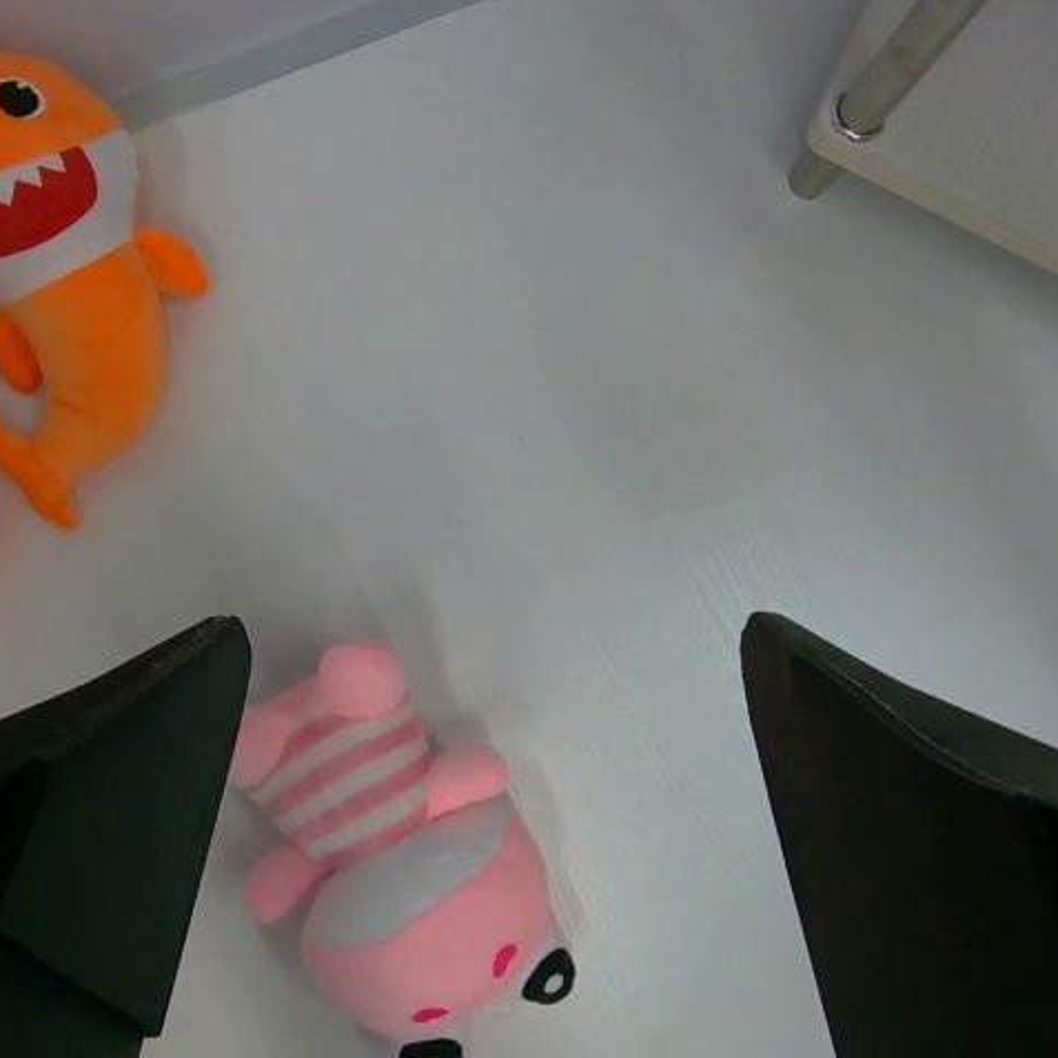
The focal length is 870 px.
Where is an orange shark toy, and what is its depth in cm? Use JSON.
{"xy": [14, 169], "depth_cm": 39.3}
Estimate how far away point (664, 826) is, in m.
0.460
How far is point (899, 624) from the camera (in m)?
0.485
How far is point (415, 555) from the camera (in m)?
0.472
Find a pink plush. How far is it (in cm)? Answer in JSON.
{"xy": [426, 926], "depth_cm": 36.5}
